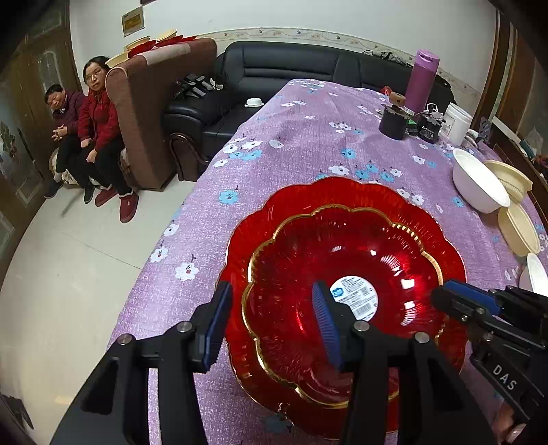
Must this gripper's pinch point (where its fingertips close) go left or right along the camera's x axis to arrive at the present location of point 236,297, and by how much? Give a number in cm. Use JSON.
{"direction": "left", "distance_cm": 2.3}

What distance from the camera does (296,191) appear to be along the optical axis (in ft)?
0.575

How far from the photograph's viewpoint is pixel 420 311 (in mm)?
137

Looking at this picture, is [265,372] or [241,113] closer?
[265,372]

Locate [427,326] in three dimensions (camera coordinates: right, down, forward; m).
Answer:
(0.125, 0.078, 0.123)

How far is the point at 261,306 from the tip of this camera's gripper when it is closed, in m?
0.021

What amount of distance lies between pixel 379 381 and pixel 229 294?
81 mm

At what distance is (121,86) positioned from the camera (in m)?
0.663

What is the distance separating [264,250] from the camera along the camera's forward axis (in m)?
0.156

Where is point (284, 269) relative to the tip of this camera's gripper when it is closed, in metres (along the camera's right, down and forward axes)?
(0.009, -0.004, 0.032)

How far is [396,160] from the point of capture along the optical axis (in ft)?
0.960

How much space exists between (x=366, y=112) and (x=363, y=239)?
0.407 metres

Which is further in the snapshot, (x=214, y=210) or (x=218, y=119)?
(x=218, y=119)

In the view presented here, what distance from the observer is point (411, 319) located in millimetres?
137

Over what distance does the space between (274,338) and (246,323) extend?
23mm

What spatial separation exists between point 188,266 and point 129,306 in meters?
0.070

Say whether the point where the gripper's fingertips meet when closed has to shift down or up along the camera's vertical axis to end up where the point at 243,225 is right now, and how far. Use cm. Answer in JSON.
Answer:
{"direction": "up", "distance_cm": 3.8}

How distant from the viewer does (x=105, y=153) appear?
35.65 inches

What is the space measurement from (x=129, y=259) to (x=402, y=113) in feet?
4.392

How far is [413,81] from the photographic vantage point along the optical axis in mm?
338

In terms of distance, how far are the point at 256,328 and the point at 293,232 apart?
0.267 ft

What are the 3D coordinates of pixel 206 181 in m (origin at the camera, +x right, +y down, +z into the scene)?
(-0.080, -0.058, 0.237)

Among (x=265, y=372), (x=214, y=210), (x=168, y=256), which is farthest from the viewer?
(x=214, y=210)

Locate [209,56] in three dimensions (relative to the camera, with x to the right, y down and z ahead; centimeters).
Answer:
(-49.3, -134.6, 115.4)

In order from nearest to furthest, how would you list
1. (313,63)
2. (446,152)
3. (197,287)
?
(197,287), (446,152), (313,63)

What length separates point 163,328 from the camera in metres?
0.133

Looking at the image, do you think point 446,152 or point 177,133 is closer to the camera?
point 446,152
